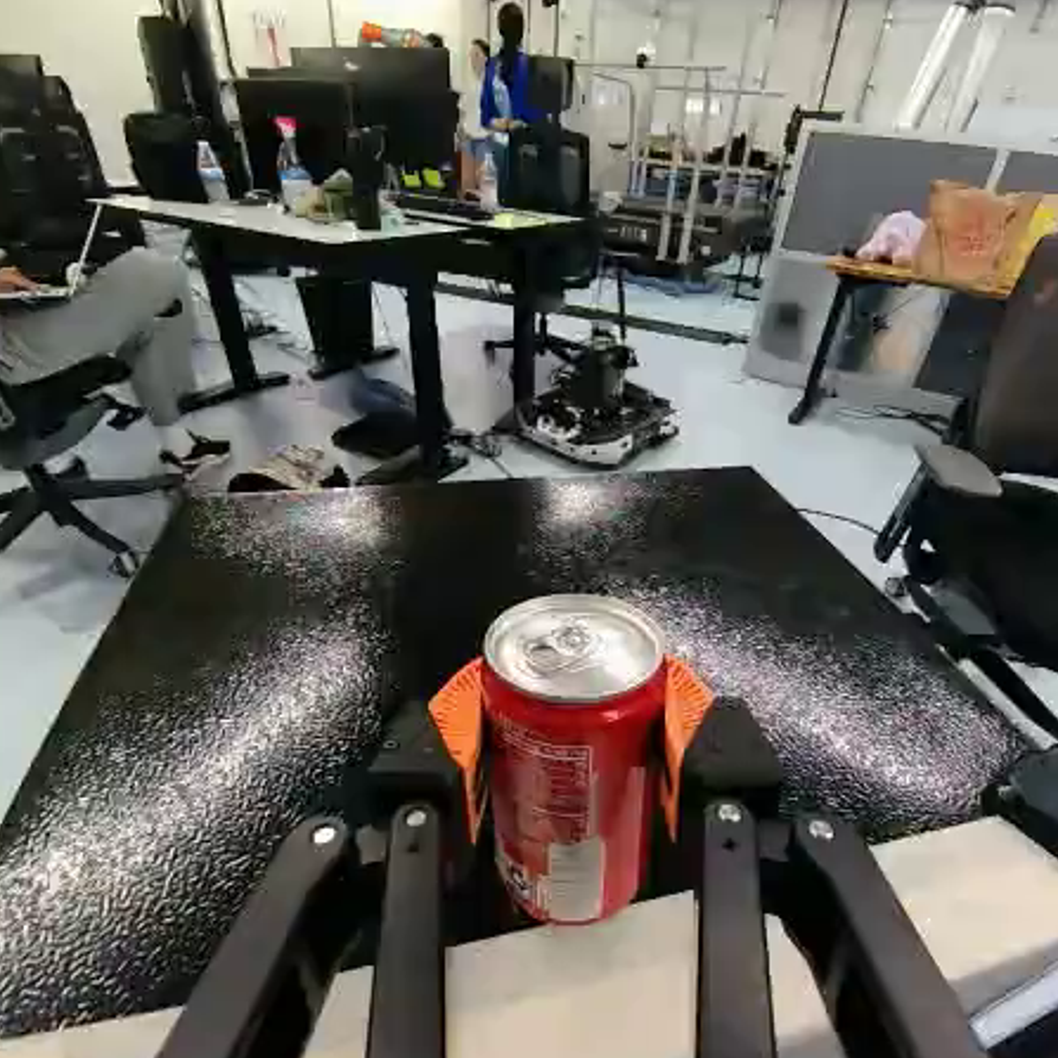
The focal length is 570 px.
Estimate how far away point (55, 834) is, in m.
0.211
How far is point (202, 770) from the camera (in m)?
0.237
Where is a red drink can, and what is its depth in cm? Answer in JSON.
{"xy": [571, 786], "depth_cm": 16.5}
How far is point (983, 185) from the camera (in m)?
2.498
